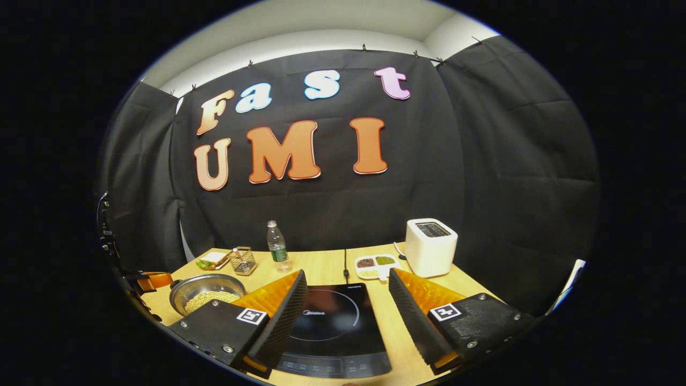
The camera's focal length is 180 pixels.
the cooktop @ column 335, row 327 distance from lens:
252mm
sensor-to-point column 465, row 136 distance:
739mm
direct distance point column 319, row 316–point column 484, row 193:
948mm
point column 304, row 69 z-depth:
712mm
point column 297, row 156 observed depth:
770mm
